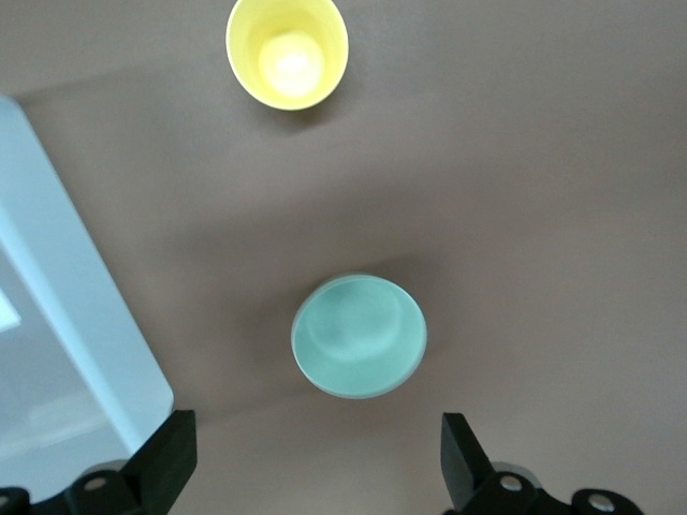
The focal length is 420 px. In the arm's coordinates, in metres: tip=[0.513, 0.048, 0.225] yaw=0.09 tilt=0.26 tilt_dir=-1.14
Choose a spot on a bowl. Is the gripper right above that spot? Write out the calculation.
Bowl: at (357, 336)
Where the gripper would land: (312, 246)
Offset right in the image ≈ 0.042 m
Offset up in the image ≈ -0.096 m
Image right, in the arm's axes = (cos(yaw), sin(yaw)) = (cos(0.09), sin(0.09)) = (0.996, 0.090)
Image up, in the arm's axes = (-sin(yaw), cos(yaw)) = (-0.090, 0.996)
Move = offset right × image right + offset up × image up = 0.042 × (0.996, 0.090) + (-0.096) × (-0.090, 0.996) = (0.050, -0.092) m
Target = tip + move = (0.513, 0.048) + (0.050, -0.092) = (0.563, -0.044) m
Length of the move = √(0.050² + (-0.092)²) = 0.105 m
Lined up (within 0.02 m)? 0.105 ≥ 0.02, so no
